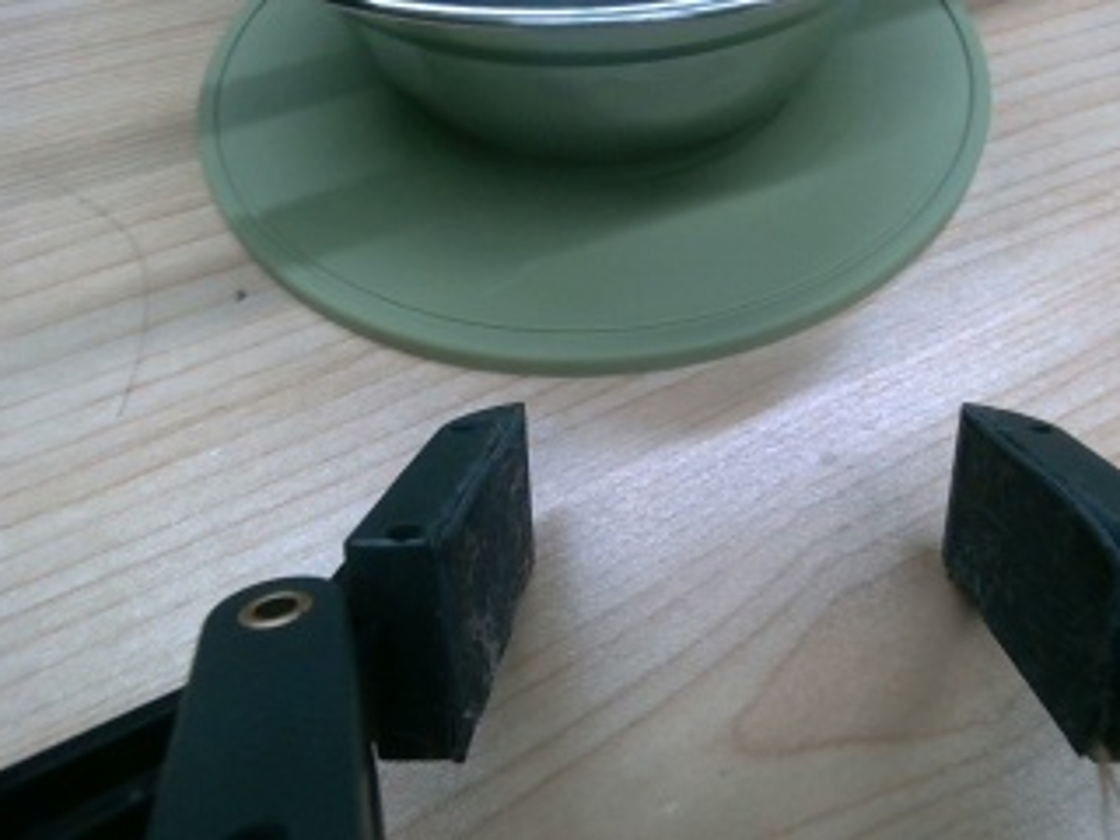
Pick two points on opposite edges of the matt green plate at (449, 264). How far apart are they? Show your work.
Real size: about 13.8 cm
Opposite edges: (215, 187), (964, 187)
Apparent size = 964 - 215 = 749 px
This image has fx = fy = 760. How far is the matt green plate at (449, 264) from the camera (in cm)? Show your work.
Depth = focal length * real size / apparent size = 760 * 13.8 / 749 = 14.0 cm
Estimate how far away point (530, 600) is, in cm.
10.5
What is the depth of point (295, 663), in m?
0.057
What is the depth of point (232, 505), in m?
0.111
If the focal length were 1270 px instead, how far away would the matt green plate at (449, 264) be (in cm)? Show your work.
Depth = focal length * real size / apparent size = 1270 * 13.8 / 749 = 23.4 cm
